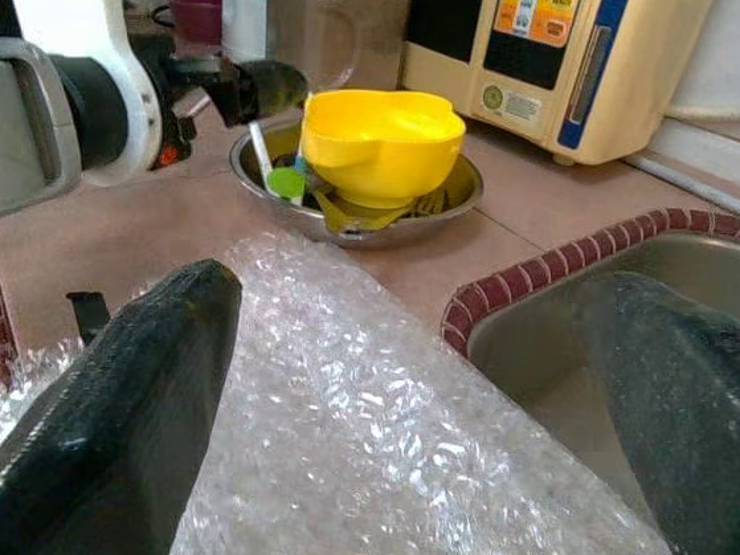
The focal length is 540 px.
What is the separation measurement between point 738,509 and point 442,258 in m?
0.247

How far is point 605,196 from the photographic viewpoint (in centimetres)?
41.5

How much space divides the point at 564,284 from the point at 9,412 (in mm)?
290

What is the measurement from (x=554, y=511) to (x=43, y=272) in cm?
25.0

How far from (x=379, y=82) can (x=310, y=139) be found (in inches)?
9.22

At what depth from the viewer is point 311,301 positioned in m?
0.204

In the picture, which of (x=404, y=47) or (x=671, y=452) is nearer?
(x=671, y=452)

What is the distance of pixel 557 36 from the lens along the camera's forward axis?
15.16 inches

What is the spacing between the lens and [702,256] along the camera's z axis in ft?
1.330

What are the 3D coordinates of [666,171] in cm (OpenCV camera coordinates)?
(24.9, -8.9, 44.7)

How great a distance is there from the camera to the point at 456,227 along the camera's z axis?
34.0cm

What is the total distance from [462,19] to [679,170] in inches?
9.27

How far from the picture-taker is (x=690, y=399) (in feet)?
0.236

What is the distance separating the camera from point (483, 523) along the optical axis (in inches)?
5.65

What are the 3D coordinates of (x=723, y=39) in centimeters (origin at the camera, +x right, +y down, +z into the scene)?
(29.8, -20.1, 44.4)

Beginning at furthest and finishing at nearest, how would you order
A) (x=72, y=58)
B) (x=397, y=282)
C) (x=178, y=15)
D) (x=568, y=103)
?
1. (x=178, y=15)
2. (x=568, y=103)
3. (x=397, y=282)
4. (x=72, y=58)

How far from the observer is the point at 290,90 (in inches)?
10.84

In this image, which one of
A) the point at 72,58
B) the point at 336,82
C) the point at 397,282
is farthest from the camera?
the point at 336,82

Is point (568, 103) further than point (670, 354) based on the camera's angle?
Yes

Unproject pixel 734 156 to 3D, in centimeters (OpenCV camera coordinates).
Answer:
(31.7, -10.5, 46.3)

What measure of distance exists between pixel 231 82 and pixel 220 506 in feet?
0.583

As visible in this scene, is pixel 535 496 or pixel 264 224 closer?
pixel 535 496

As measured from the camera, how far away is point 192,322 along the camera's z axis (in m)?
0.078
